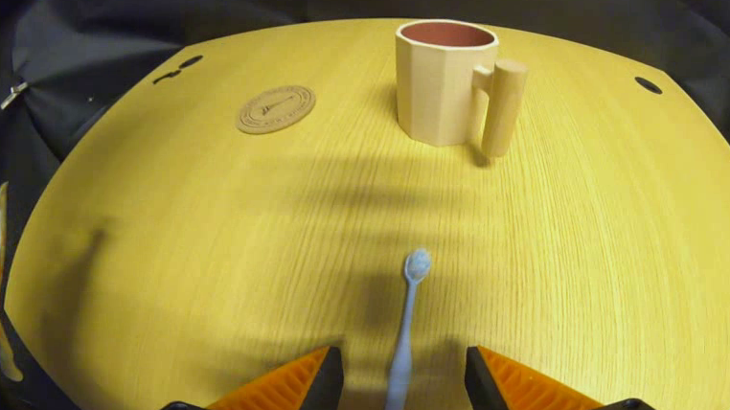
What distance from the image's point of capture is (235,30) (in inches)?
21.37

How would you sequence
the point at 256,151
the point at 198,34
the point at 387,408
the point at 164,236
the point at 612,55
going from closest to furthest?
the point at 387,408, the point at 164,236, the point at 256,151, the point at 612,55, the point at 198,34

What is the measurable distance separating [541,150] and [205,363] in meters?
0.316

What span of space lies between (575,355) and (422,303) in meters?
0.103

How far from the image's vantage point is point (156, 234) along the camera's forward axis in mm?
228

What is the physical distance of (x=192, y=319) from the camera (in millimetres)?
175

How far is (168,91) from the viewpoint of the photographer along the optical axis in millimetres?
427

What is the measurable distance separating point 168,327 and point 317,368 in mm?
137

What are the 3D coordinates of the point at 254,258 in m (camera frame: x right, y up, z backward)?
(-0.077, -0.041, -0.201)

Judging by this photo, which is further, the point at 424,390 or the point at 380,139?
the point at 380,139

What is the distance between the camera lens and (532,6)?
366 mm

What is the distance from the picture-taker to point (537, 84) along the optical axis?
0.295 m

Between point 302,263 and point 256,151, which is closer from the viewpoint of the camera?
point 302,263

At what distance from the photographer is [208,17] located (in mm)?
490

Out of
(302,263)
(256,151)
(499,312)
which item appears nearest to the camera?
(499,312)

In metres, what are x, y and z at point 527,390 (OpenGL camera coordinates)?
(0.059, -0.079, -0.083)

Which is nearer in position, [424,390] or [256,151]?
[424,390]

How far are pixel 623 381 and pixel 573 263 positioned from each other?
0.101 meters

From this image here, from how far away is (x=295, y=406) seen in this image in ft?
0.278

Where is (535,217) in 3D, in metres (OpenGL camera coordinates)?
(0.118, -0.009, -0.190)

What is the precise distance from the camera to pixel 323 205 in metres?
0.222

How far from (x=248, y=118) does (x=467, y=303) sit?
29.8 cm

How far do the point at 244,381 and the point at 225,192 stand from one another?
17.1cm
